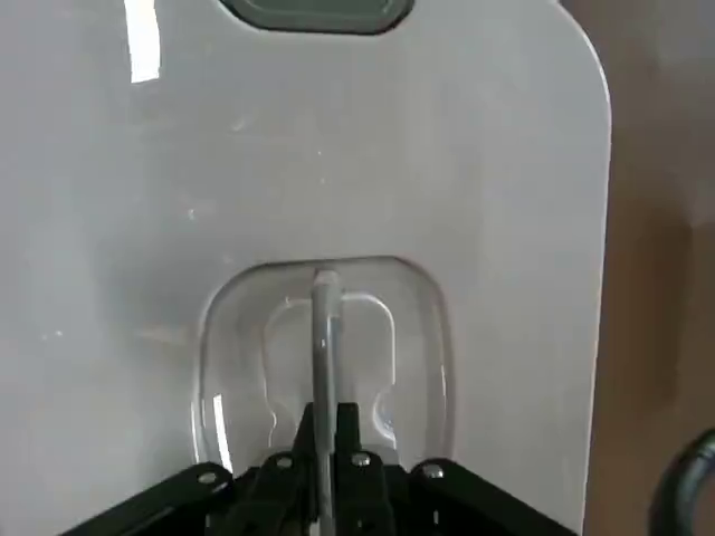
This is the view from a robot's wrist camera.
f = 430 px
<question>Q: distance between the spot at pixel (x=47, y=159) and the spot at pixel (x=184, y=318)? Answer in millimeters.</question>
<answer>64 mm</answer>
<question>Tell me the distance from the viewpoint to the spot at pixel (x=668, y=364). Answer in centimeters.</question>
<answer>39.9 cm</answer>
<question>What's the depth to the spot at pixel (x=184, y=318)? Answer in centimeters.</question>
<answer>14.9 cm</answer>
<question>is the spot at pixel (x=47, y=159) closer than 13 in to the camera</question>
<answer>Yes</answer>
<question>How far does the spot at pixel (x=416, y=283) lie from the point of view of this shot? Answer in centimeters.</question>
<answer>16.7 cm</answer>
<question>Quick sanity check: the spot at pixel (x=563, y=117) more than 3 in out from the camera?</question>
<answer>Yes</answer>
